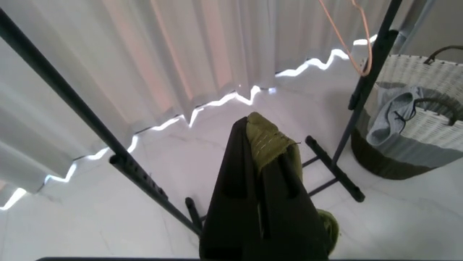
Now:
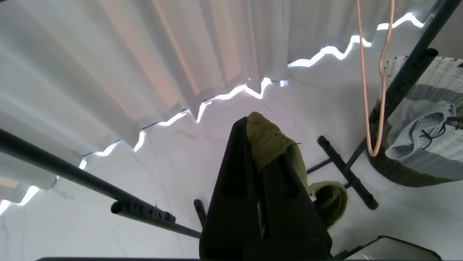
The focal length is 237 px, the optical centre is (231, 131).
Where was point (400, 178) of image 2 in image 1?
[383, 171]
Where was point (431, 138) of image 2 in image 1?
[405, 120]
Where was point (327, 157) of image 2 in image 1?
[314, 155]
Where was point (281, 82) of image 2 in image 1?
[270, 90]
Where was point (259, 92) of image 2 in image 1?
[249, 99]
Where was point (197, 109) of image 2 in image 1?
[189, 115]
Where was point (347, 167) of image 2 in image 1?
[333, 163]
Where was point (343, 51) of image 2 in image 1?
[325, 62]
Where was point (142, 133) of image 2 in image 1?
[135, 137]
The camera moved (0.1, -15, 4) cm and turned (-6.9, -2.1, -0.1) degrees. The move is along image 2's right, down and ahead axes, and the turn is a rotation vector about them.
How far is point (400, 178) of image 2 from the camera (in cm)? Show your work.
In image 1: (383, 171)
Lens distortion: small
With the camera's turn undone = (383, 171) rotated by (6.9, 2.1, 0.1) degrees = (393, 143)
Disparity in y = 143 - 178 = -35 px
Pixels from centre = 143 - 131 = 12 px
Depth = (focal length · move down - pixels from centre · move ahead) / disparity = (237 · (-15) - 12 · 4) / (-35) = (-3555 - 48) / (-35) = -3603 / (-35) = 102.9 cm
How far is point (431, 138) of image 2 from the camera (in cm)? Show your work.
In image 1: (405, 120)
Lens distortion: small
With the camera's turn undone = (405, 120) rotated by (6.9, 2.1, 0.1) degrees = (421, 91)
Disparity in y = 91 - 138 = -47 px
Pixels from centre = 91 - 131 = -40 px
Depth = (focal length · move down - pixels from centre · move ahead) / disparity = (237 · (-15) - (-40) · 4) / (-47) = (-3555 - (-160)) / (-47) = -3395 / (-47) = 72.2 cm
